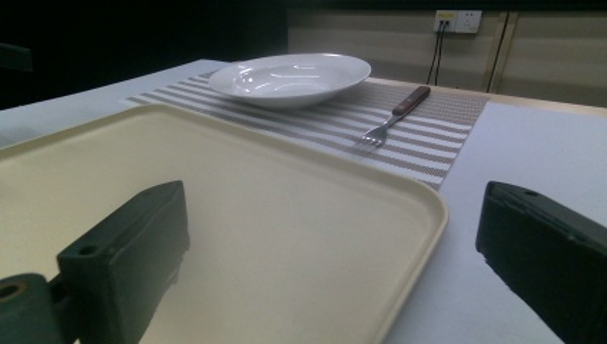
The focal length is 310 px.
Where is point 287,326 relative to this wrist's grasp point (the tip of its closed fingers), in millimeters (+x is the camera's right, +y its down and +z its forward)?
(-16, 63, 28)

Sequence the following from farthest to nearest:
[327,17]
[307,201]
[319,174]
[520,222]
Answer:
[327,17], [319,174], [307,201], [520,222]

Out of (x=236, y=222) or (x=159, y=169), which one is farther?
(x=159, y=169)

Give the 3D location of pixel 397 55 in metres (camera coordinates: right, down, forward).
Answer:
(0.446, -0.551, 1.469)

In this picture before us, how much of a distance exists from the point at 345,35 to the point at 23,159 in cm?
148.8

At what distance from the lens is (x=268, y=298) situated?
153 mm

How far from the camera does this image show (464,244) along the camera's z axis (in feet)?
0.60

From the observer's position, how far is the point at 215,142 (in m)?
0.31

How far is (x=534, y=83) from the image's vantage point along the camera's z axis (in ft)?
4.15

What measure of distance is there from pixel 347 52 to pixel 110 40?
43.06 inches

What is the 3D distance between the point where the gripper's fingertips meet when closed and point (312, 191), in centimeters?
11.8

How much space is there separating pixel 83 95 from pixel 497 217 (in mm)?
594

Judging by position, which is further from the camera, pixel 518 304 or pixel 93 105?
pixel 93 105

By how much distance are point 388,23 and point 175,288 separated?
5.029 ft

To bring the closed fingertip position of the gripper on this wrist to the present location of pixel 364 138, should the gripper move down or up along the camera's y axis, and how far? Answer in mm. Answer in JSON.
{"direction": "up", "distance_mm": 39}

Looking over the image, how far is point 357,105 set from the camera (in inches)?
15.29

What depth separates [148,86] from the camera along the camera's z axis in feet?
1.71

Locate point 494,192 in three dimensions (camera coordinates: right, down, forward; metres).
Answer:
(0.051, 0.006, 0.082)

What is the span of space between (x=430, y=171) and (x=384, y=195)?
59mm

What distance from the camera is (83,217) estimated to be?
22.0 centimetres

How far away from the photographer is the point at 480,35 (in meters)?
1.28

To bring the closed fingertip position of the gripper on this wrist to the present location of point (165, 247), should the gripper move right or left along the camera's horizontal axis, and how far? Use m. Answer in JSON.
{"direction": "left", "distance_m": 0.041}

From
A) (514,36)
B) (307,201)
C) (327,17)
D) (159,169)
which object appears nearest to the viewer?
(307,201)

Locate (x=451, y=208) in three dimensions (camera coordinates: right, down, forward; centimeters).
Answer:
(10.1, 2.5, 21.0)

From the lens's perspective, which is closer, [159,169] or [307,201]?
[307,201]

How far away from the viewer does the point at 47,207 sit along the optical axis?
0.23 meters

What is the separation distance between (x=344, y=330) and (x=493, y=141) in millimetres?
244
